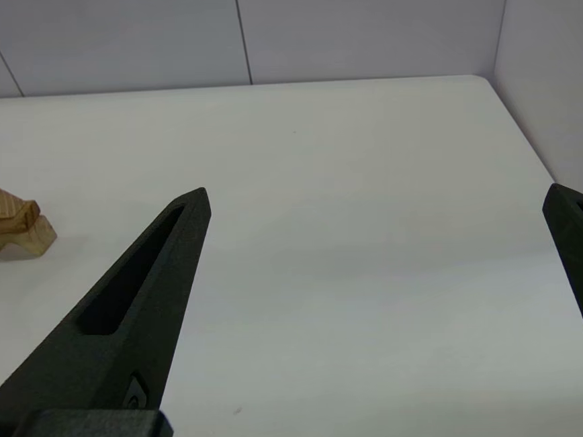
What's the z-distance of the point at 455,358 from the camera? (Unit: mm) About 293 mm.
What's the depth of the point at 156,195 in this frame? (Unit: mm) About 496 mm.
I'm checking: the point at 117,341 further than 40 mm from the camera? Yes.
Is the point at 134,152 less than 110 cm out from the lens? Yes.
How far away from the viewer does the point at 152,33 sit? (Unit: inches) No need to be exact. About 25 in.
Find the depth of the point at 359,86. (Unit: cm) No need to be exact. About 67 cm.
